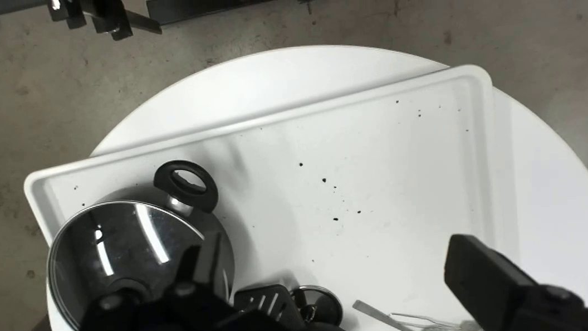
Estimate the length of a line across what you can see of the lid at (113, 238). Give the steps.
Physical size: about 11.8 cm
Edge pixels: (99, 203), (136, 290)
Size in pixels = sqrt((136 - 99)^2 + (290 - 203)^2) = 95 px
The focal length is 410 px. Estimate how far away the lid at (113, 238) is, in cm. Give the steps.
Distance from the camera = focal length * physical size / size in pixels = 410 * 11.8 / 95 = 50.9 cm
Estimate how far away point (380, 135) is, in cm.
54.3
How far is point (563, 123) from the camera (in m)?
1.205
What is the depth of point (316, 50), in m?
0.519
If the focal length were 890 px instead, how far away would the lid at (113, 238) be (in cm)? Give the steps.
Distance from the camera = focal length * physical size / size in pixels = 890 * 11.8 / 95 = 110.5 cm
